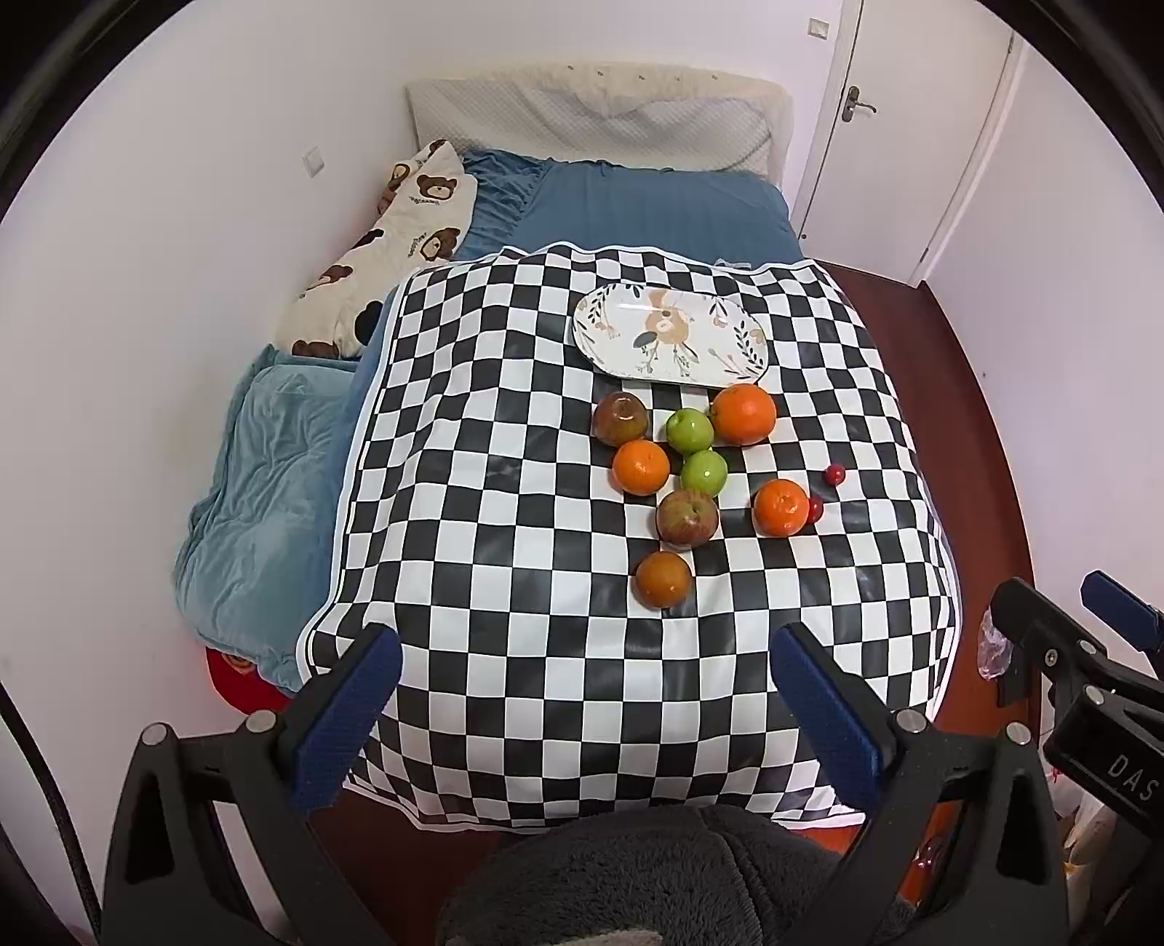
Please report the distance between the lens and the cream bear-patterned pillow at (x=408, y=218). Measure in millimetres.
The depth is 1152 mm.

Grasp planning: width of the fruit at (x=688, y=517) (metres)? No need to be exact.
I'd estimate 0.06 m.

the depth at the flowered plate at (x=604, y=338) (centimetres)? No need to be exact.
The flowered plate at (x=604, y=338) sits about 55 cm away.

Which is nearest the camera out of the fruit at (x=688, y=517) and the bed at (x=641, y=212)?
The fruit is nearer the lens.

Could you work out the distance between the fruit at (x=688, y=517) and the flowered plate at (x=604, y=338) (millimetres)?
Around 263 mm, point to point.

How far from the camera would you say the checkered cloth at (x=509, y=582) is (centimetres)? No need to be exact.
The depth is 41 cm.

